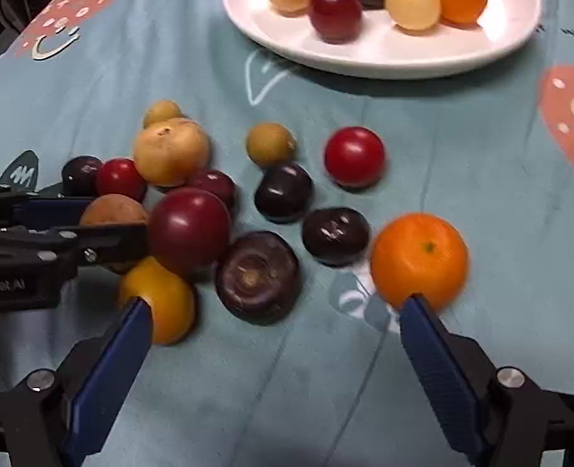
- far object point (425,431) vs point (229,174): point (229,174)
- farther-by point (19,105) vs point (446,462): 16.0 centimeters
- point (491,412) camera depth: 7.1 centimeters
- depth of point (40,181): 24.4 centimeters
